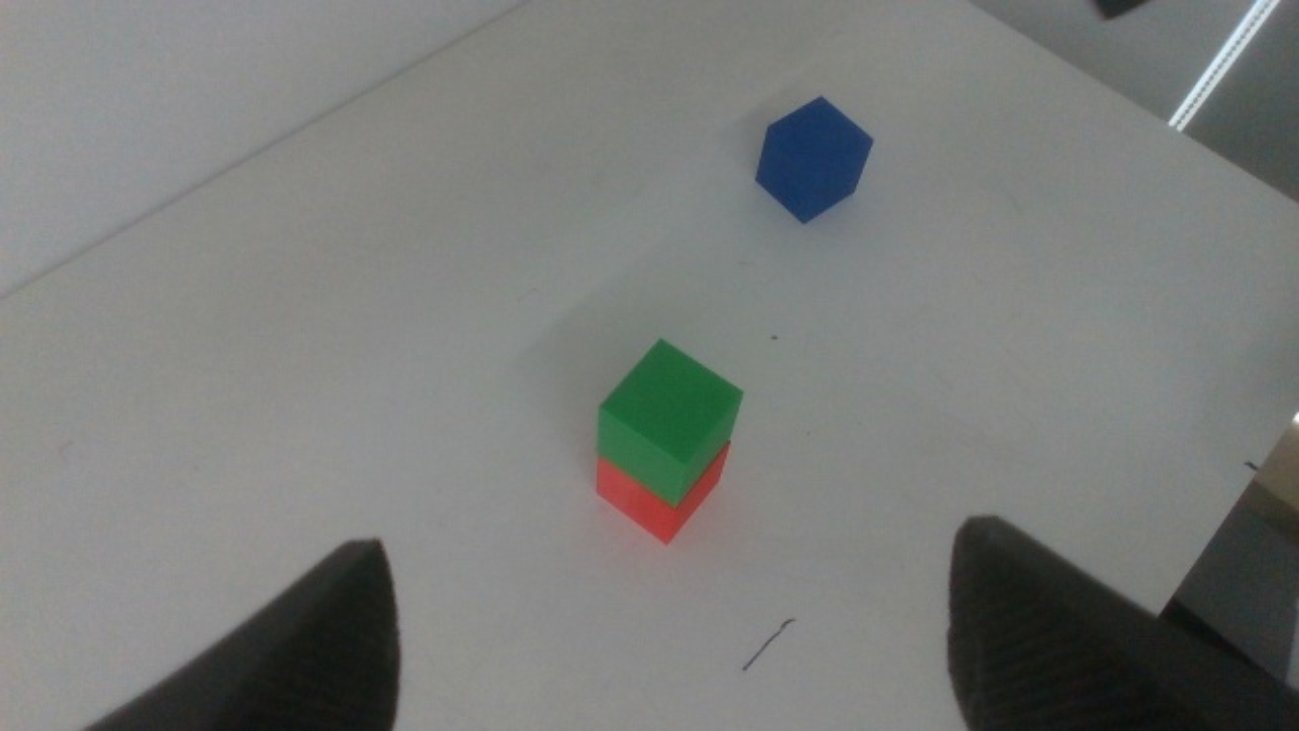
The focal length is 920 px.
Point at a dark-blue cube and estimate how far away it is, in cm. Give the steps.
Pixel: (814, 145)
Opposite edges: (775, 198), (850, 117)
Apparent size = sqrt((850 - 775)**2 + (198 - 117)**2) = 110 px
True size ~ 7.2 cm
Depth = focal length * true size / apparent size = 920 * 7.2 / 110 = 60.2 cm
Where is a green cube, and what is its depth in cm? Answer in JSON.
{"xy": [670, 409], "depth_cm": 42.8}
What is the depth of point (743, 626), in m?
0.488
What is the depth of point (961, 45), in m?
0.741
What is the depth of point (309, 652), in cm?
9.2
